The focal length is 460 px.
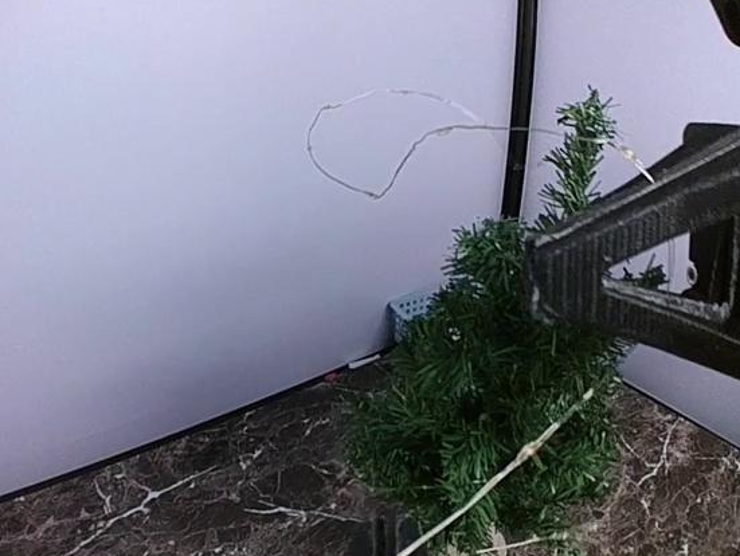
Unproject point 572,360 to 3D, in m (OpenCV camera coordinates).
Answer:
(0.131, 0.053, 0.275)

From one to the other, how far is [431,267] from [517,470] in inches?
24.79

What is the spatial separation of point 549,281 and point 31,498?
0.712m

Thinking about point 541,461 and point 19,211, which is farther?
point 19,211

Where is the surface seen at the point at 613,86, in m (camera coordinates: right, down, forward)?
(0.427, -0.341, 0.690)

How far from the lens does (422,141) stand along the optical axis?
0.754 m

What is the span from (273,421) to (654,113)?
0.798m

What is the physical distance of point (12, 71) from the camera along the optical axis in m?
0.364

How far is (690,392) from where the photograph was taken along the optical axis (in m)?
0.693

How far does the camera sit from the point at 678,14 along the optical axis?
540mm

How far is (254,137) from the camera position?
58.0 centimetres

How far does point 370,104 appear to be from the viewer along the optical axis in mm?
666

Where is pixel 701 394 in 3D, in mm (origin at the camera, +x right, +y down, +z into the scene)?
(609, 208, 675)

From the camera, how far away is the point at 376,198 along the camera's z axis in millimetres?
739

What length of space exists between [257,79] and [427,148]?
1.079 ft

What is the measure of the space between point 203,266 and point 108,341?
0.551 feet

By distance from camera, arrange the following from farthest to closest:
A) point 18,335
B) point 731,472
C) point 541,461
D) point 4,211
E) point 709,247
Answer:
1. point 731,472
2. point 18,335
3. point 4,211
4. point 541,461
5. point 709,247

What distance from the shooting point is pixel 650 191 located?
0.293ft

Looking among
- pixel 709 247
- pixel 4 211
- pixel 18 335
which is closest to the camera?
pixel 709 247

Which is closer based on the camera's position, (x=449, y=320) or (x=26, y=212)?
(x=449, y=320)

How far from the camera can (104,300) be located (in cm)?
52.6

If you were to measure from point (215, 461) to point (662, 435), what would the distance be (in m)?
0.693

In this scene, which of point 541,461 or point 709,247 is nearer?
point 709,247
